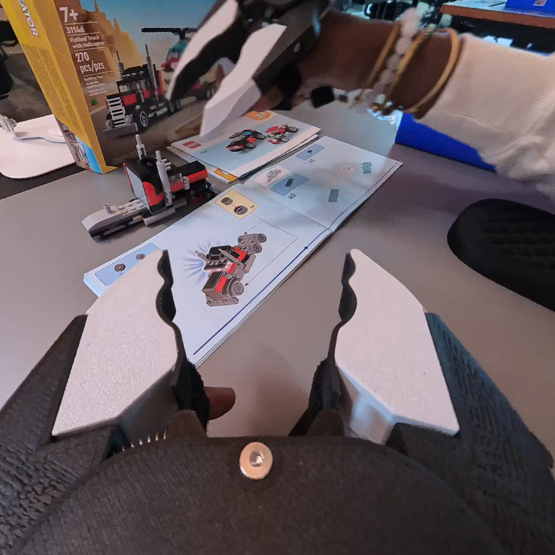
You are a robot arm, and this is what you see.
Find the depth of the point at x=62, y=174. 31.2 cm
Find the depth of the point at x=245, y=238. 27.0 cm
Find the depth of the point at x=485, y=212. 29.9 cm
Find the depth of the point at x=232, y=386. 17.9 cm
